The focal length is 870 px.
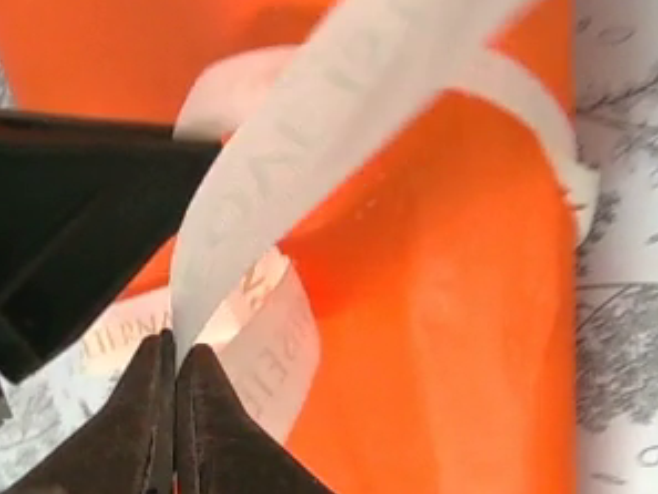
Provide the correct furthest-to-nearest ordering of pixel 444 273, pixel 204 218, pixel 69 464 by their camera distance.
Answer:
1. pixel 444 273
2. pixel 204 218
3. pixel 69 464

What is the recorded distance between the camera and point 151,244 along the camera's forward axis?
23.4 cm

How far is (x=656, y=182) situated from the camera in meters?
0.239

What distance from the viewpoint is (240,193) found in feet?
0.487

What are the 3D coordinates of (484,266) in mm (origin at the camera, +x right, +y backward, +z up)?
(39, -235, -5)

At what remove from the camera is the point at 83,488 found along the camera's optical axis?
0.082 metres

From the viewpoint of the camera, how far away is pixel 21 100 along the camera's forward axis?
1.181 ft

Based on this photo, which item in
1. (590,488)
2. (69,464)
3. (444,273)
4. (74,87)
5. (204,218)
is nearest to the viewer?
(69,464)

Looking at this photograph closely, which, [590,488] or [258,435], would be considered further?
[590,488]

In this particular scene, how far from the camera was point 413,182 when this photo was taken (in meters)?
0.240

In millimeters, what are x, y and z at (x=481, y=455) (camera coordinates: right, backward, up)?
(41, -246, -57)

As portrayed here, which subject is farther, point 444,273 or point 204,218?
point 444,273

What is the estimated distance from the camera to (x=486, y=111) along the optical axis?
0.228 meters

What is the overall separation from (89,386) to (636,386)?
0.859 ft

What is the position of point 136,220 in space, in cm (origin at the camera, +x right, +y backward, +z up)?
(-5.2, -22.9, 0.7)

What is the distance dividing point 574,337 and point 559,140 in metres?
0.061

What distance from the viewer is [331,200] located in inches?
10.02

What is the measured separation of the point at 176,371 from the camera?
0.129m

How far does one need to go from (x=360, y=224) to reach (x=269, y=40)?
6.3cm

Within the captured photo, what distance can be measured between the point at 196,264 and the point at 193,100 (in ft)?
0.367

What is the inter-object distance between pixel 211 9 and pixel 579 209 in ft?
0.416

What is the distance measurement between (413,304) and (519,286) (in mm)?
29

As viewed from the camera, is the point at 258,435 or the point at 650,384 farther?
the point at 650,384
